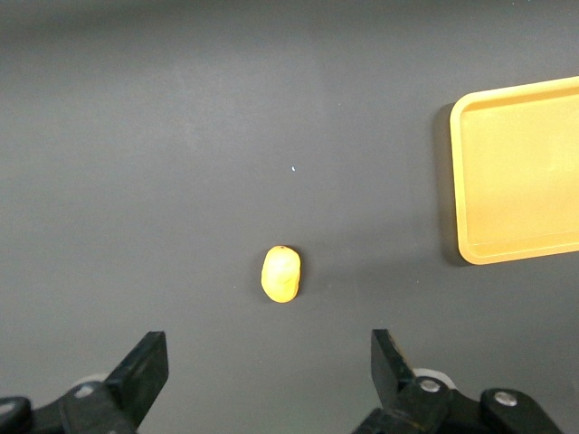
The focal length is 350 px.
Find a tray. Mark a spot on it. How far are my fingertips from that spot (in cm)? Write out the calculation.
Where the fingertips would meet: at (270, 353), depth ~ 16.4 cm
Tray: at (513, 135), depth ~ 54.6 cm
Forward = object depth - fingertip depth = 54.6 - 16.4 = 38.2 cm
Right of the fingertips ~ 35.8 cm
Down from the fingertips ~ -19.7 cm
Straight-line distance = sqrt(forward**2 + right**2 + down**2) = sqrt(38.2**2 + 35.8**2 + (-19.7)**2) = 55.9 cm
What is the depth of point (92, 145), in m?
0.56
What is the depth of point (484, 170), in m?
0.56
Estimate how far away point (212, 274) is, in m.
0.59
